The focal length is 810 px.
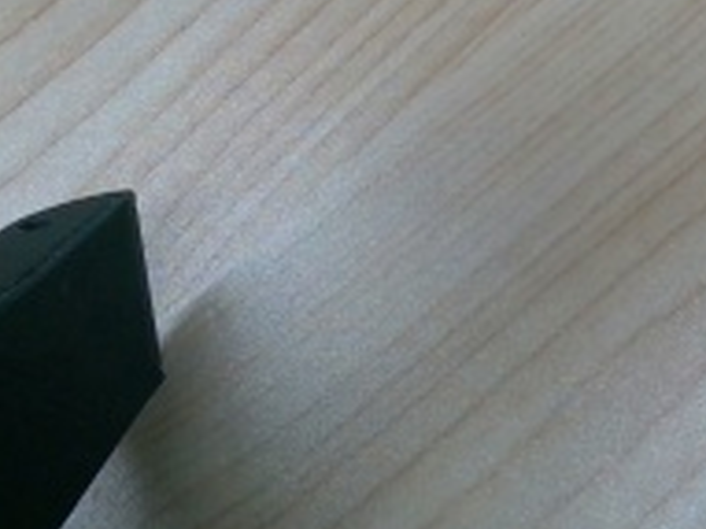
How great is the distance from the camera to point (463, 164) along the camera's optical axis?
10.7 cm

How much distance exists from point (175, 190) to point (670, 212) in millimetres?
66

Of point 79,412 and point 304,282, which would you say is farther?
point 304,282

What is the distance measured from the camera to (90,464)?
80 millimetres

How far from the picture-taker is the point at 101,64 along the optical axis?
120 mm

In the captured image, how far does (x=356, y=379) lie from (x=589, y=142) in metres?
0.044

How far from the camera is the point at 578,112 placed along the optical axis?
10.7 centimetres

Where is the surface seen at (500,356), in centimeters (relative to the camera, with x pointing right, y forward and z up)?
(1.8, 9.7, -1.1)

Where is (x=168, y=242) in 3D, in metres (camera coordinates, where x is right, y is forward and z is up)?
(-0.023, 0.109, 0.003)

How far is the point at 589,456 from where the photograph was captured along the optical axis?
0.299 feet

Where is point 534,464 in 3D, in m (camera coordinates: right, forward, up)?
(0.021, 0.092, -0.023)

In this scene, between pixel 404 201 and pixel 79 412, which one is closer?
pixel 79 412

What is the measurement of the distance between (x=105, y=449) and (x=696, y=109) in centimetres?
8.4

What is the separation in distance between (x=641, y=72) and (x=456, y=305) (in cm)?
4.3

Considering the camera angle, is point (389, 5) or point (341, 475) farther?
point (389, 5)

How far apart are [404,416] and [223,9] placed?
0.216ft

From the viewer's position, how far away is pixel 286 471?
9.6 centimetres

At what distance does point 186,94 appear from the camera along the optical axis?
0.116 metres

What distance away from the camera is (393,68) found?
0.372 feet

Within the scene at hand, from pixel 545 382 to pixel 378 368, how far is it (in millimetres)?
20

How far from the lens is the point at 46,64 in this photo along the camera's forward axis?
0.398ft
